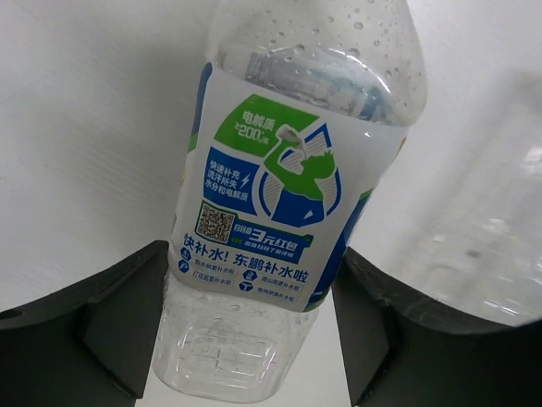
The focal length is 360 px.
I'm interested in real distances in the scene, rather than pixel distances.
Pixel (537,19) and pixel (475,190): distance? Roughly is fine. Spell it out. eight centimetres
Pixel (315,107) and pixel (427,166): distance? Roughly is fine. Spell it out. twelve centimetres
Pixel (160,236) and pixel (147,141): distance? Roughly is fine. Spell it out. six centimetres
